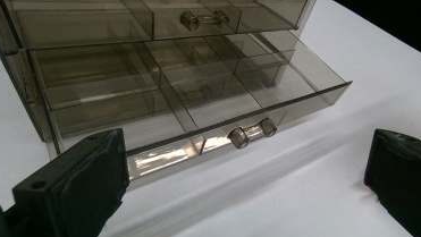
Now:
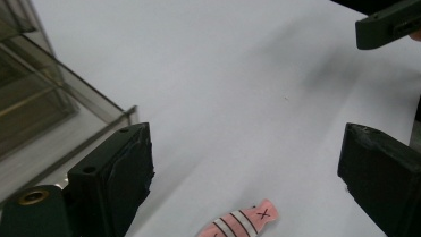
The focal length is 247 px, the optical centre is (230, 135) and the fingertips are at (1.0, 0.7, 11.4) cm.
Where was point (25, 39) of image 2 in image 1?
[292, 31]
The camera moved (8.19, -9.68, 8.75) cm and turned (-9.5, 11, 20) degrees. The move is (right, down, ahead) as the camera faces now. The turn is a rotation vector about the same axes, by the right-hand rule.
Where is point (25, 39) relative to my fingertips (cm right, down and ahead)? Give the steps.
Same point in image 1: (292, 31)
Lens distortion: small
Without the rotation = (292, 31) rotated by (9.5, -11, -20) degrees = (198, -27)
Disparity in x = 198 − 25 = 173 px
Pixels from centre = 198 − 230 = -32 px
Depth = (focal length × move right − pixels from centre × move ahead) / disparity = (247 × 8.19 − (-32) × 8.75) / 173 = (2022.93 − (-280)) / 173 = 2302.93 / 173 = 13.3 cm
Right of the camera ≈ -11.2 cm
Down from the camera ≈ -5.2 cm
Offset = (right, down, depth) − fingertips = (-11.2, -5.2, 13.3) − (1.0, 0.7, 11.4) = (-12.2, -5.9, 1.9) cm
Is that point where the fingertips would close? no
